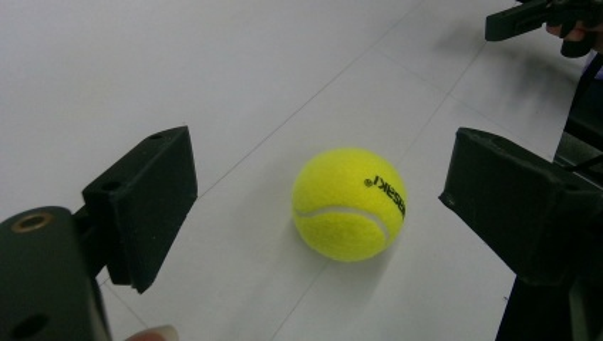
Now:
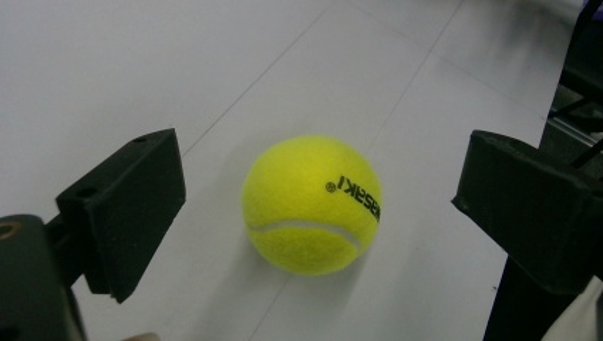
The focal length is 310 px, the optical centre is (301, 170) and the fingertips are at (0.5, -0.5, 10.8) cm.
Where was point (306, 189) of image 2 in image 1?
[349, 182]
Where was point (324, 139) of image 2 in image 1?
[362, 150]
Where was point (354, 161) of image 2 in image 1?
[386, 167]
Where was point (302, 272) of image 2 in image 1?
[339, 256]
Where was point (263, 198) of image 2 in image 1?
[314, 189]
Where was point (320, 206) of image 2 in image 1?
[359, 196]
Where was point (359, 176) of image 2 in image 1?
[390, 178]
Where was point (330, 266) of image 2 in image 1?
[364, 249]
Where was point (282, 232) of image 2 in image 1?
[327, 215]
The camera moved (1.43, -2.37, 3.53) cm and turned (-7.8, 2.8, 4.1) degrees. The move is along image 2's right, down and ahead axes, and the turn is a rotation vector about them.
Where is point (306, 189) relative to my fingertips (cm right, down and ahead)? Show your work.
Match in image 1: (349, 182)
Lens distortion: small
Without the rotation = (349, 182) rotated by (7.8, -2.8, -4.1) degrees = (333, 137)
Disparity in y = 137 - 189 = -52 px
Pixels from centre = 137 - 170 = -33 px
Depth = (focal length * move down - pixels from centre * move ahead) / disparity = (310 * (-2.37) - (-33) * 3.53) / (-52) = (-734.7 - (-116.49)) / (-52) = -618.21 / (-52) = 11.9 cm
Right of the camera = (x - centre x) * depth / focal length = (306 - 301) * 11.9 / 310 = 0.2 cm
Down from the camera = (y - centre y) * depth / focal length = (189 - 170) * 11.9 / 310 = 0.7 cm
From the fingertips = (right, down, depth) - fingertips = (0.2, 0.7, 11.9) - (0.5, -0.5, 10.8) = (-0.3, 1.2, 1.1) cm
Between the fingers? maybe
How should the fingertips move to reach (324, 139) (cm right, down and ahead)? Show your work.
Match in image 1: (362, 150)
Lens distortion: small
Without the rotation = (362, 150) rotated by (7.8, -2.8, -4.1) degrees = (344, 103)
Disparity in y = 103 - 139 = -36 px
Pixels from centre = 103 - 170 = -67 px
Depth = (focal length * move down - pixels from centre * move ahead) / disparity = (310 * (-2.37) - (-67) * 3.53) / (-36) = (-734.7 - (-236.51)) / (-36) = -498.19 / (-36) = 13.8 cm
Right of the camera = (x - centre x) * depth / focal length = (324 - 301) * 13.8 / 310 = 1.0 cm
Down from the camera = (y - centre y) * depth / focal length = (139 - 170) * 13.8 / 310 = -1.4 cm
From the fingertips = (right, down, depth) - fingertips = (1.0, -1.4, 13.8) - (0.5, -0.5, 10.8) = (0.5, -0.9, 3.0) cm
Between the fingers? no
